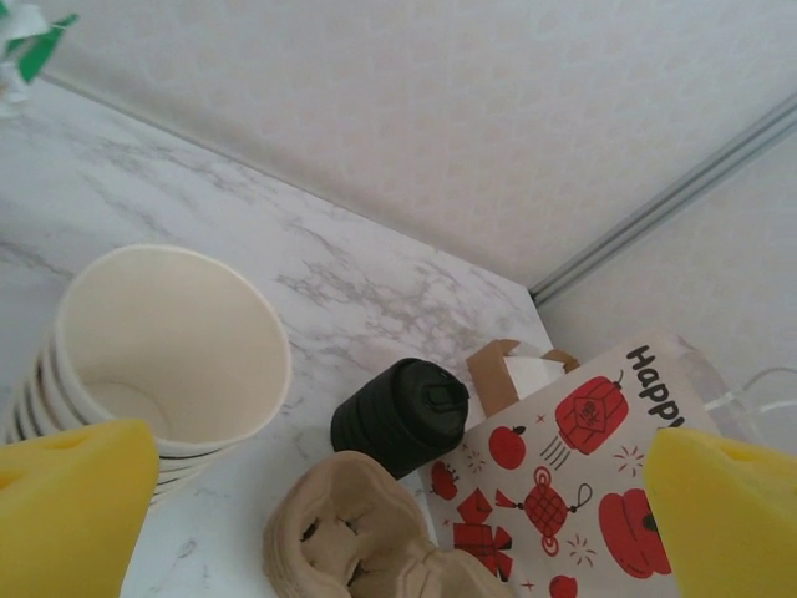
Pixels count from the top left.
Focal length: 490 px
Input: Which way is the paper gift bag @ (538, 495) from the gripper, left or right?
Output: Right.
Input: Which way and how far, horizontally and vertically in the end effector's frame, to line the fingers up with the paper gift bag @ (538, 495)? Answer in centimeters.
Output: 11.0 centimeters to the right, 26.0 centimeters down.
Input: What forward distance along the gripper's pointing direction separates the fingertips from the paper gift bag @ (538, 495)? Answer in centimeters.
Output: ~19.6 centimeters.
